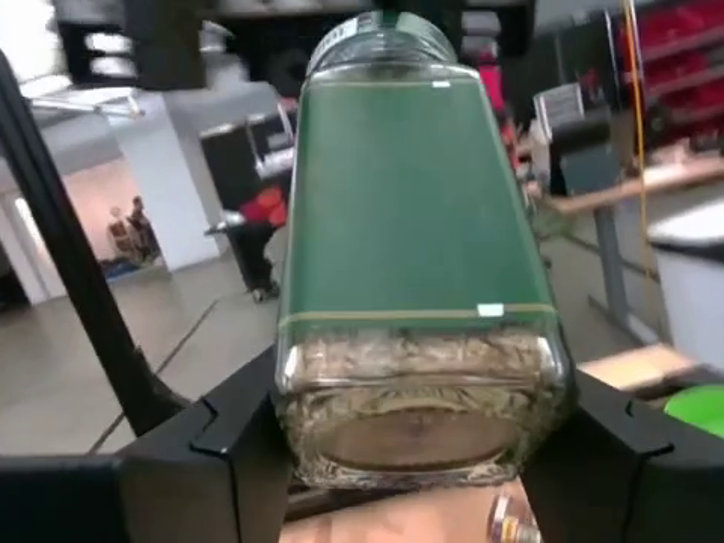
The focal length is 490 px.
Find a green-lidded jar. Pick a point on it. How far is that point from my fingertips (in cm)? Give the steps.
Where the fingertips would meet: at (396, 356), depth ≈ 10.9 cm
Green-lidded jar: at (426, 382), depth ≈ 6.7 cm
Ahead = object depth − fingertip depth = 6.7 − 10.9 = -4.2 cm
Right of the fingertips ≈ 0.0 cm
Down from the fingertips ≈ -0.3 cm
Total distance = √(ahead² + right² + down²) = √((-4.2)² + 0.0² + (-0.3)²) = 4.2 cm
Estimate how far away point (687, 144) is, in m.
2.306
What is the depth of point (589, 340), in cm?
239.7
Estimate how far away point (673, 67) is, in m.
4.042
